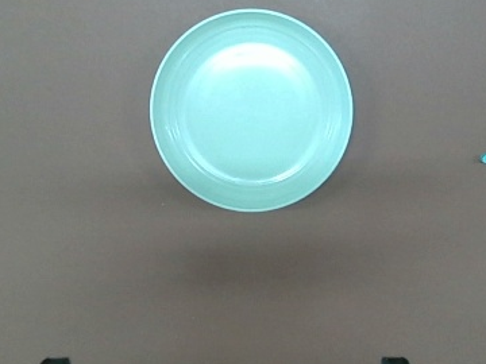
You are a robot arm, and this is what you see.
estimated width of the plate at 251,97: 19.8 cm
